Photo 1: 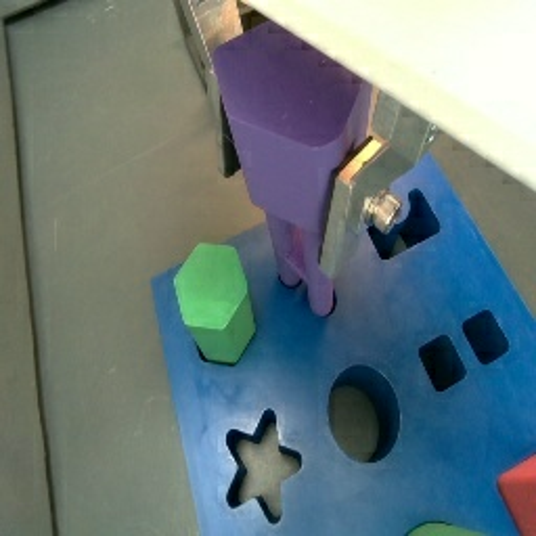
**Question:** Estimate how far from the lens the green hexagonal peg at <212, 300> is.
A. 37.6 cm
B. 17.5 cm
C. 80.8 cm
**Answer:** B

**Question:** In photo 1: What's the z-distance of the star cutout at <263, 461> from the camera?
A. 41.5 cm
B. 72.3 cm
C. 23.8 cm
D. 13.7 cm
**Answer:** C

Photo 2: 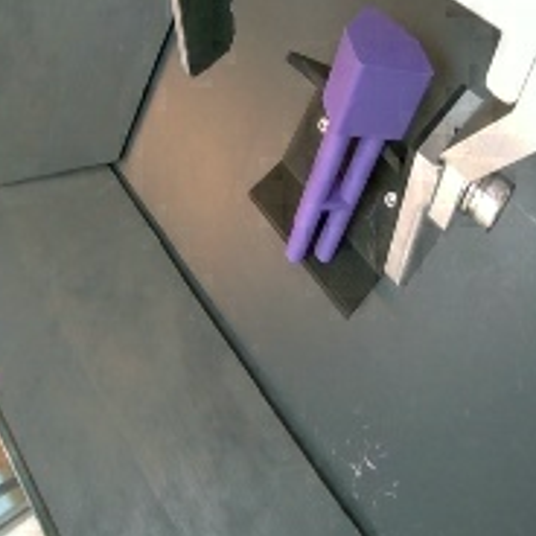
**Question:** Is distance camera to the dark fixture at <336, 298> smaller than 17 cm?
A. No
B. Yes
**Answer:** A

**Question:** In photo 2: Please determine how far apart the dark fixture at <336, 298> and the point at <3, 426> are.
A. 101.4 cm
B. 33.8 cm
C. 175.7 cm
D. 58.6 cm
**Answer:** B

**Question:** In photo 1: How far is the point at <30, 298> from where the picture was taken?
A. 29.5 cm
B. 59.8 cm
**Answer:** A

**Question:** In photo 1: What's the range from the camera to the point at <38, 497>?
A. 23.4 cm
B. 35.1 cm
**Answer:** A

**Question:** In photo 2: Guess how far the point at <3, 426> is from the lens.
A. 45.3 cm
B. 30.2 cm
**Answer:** A

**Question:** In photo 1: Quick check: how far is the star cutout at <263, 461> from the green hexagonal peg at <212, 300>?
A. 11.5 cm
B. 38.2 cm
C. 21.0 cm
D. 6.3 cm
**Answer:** A

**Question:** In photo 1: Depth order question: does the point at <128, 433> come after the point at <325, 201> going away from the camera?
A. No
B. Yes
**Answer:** B

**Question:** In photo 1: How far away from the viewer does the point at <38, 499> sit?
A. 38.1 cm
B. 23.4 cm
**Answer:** B

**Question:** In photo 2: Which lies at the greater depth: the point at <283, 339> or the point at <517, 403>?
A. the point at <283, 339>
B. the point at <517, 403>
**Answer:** A

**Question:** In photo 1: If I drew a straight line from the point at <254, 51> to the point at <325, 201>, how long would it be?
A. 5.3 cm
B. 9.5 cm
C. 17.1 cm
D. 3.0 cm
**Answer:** A

